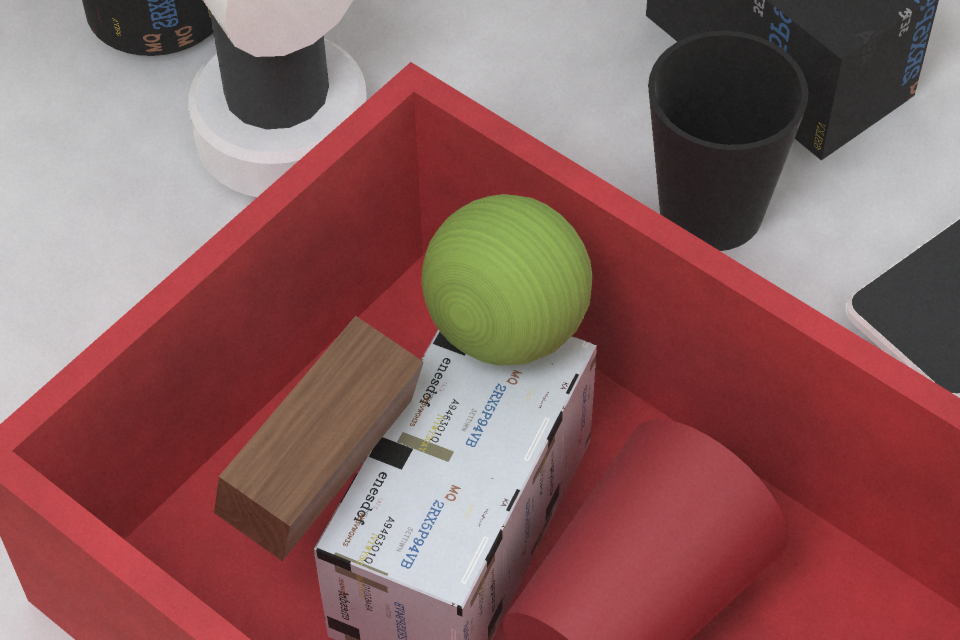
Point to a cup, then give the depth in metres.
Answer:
(728, 110), 0.942 metres

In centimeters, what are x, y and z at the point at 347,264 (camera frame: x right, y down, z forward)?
(-6.0, -2.5, 88.5)

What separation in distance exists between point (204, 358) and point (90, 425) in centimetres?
6.5

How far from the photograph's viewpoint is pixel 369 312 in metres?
0.925

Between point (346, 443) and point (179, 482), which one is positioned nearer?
point (346, 443)

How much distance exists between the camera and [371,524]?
0.769m

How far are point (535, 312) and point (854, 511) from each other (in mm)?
177

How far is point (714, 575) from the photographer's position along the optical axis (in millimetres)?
776

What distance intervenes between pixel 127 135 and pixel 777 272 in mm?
334

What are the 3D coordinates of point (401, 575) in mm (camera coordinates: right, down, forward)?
(-30, 99, 756)

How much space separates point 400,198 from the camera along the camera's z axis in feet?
2.929

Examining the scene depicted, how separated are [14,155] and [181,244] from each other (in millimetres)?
106

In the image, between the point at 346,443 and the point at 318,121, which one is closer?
the point at 346,443

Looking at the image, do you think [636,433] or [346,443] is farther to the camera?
[636,433]

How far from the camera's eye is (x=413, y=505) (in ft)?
2.539

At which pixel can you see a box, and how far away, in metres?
[456, 497], 0.776 metres

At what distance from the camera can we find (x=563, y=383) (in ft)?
2.646

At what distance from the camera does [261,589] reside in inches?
33.09

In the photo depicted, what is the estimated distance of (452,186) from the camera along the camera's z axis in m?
0.881
